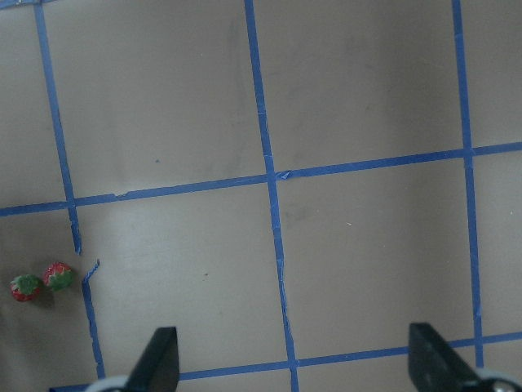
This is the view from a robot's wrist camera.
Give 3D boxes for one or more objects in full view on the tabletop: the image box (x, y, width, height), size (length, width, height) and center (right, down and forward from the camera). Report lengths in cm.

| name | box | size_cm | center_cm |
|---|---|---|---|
| red strawberry | [43, 262, 30, 30] | [2.9, 2.7, 3.3] | [-23.7, 9.3, 44.9] |
| red strawberry | [11, 274, 31, 27] | [2.9, 2.3, 3.1] | [-27.7, 10.7, 45.2] |

